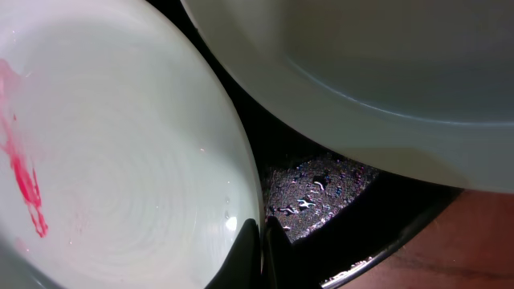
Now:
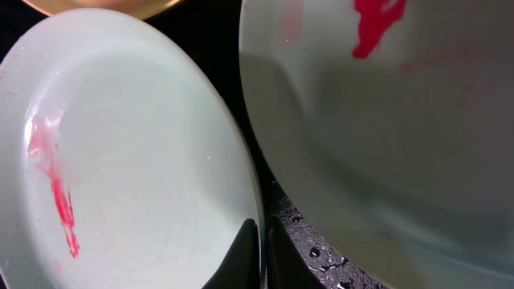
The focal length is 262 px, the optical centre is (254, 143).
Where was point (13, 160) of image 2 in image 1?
out of view
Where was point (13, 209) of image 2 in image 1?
out of view
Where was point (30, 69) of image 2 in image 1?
out of view
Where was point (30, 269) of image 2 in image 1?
out of view
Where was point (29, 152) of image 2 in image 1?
out of view
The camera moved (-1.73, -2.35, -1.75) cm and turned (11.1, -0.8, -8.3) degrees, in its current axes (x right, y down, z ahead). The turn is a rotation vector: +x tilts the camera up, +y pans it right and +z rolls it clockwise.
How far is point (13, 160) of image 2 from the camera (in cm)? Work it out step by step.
Same point in image 1: out of view, so can't triangulate
Estimated depth: about 14.3 cm
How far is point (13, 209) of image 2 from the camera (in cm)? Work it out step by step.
Same point in image 1: out of view, so can't triangulate
Estimated depth: about 14.7 cm
